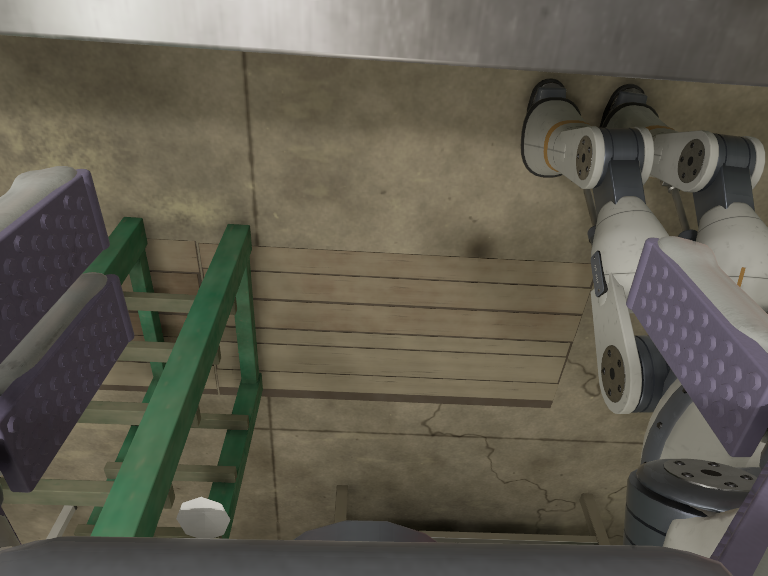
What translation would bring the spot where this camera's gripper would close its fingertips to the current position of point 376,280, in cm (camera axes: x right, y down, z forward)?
(-1.8, -1.4, 134.4)

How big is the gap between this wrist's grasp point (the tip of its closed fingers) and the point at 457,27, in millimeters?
269

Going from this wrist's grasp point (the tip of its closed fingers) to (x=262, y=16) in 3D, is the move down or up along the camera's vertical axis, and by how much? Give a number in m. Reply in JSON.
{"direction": "up", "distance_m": 0.159}

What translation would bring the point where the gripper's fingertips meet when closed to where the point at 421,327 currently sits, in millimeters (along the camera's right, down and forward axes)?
(105, 114, 1438)

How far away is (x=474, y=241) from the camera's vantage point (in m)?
1.415

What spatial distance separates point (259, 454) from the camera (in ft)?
6.188

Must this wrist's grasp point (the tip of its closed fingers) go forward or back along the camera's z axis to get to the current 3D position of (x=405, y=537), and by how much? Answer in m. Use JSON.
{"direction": "back", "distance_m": 0.107}

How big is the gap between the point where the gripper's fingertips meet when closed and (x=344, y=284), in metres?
1.355

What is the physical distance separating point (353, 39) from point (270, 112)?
92.7 centimetres

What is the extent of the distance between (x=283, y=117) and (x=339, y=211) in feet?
0.832

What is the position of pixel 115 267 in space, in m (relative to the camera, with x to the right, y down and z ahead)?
(-0.579, -0.044, 1.228)

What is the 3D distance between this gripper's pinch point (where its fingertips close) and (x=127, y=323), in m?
0.062

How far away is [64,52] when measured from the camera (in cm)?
114.9

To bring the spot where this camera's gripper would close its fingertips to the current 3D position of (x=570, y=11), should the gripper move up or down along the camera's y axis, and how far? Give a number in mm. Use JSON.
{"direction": "up", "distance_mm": 161}

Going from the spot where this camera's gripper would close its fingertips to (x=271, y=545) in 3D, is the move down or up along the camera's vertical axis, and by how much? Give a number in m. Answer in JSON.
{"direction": "down", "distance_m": 0.016}

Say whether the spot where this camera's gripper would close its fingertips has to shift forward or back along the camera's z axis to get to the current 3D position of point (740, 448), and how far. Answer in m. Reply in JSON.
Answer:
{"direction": "back", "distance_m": 0.036}

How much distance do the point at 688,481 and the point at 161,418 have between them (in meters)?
0.750

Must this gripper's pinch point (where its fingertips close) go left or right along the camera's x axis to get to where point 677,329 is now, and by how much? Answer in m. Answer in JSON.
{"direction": "right", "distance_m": 0.060}

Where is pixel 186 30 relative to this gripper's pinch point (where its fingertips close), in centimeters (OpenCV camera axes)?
(-11.9, -15.2, 21.6)

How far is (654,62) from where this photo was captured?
36.1 cm
